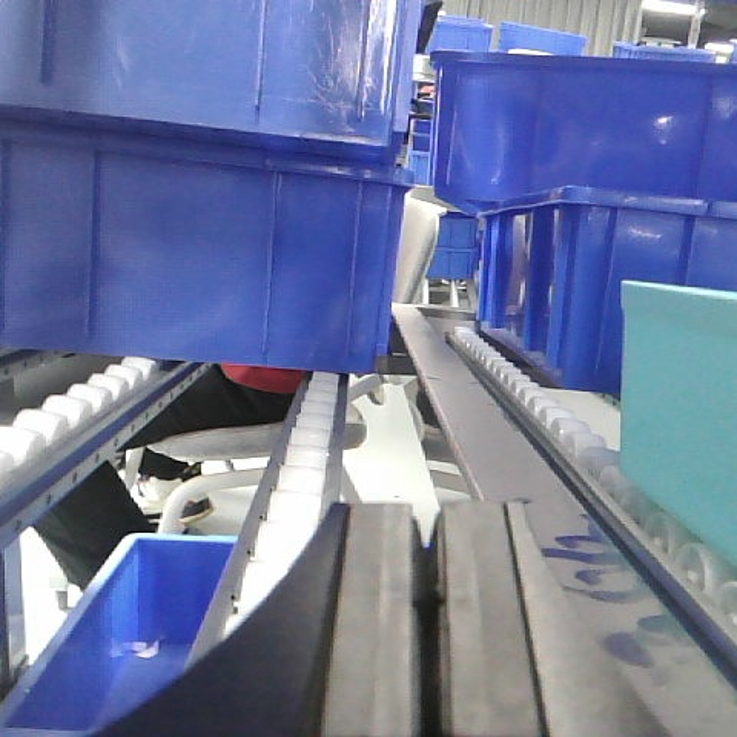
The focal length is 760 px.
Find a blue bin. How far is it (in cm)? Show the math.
Position in the image: (120, 244)
Edges: (156, 356), (178, 141)
Span in the image = √((178 - 156)² + (356 - 141)²) = 216 px
Physical span ≈ 16.9 cm
Depth = focal length · physical span / span in the image = 760 · 16.9 / 216 = 59.5 cm
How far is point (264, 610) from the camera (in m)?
0.083
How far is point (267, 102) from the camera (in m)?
0.516
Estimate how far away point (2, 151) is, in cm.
55.2
